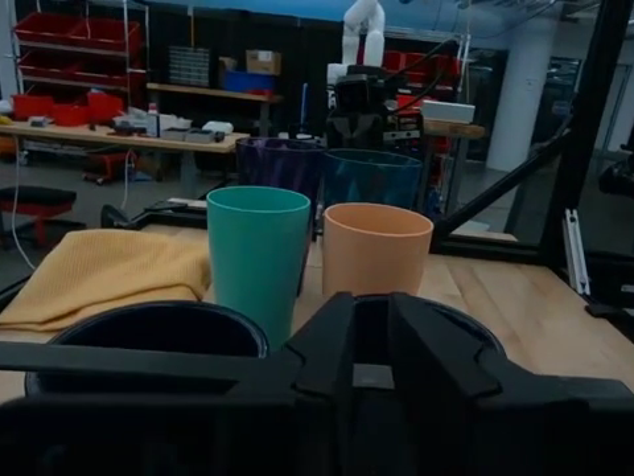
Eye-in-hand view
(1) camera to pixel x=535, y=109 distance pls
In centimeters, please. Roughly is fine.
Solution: About 499cm from the camera.
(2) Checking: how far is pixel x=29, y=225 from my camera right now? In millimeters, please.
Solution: 2841mm.
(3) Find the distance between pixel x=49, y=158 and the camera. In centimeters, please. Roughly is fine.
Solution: Depth: 443cm.
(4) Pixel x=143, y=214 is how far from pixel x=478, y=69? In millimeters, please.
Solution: About 5140mm, straight-line.
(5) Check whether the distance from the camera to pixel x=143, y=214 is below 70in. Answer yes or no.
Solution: yes
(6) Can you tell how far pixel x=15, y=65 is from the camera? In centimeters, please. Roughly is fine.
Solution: Looks like 464cm.
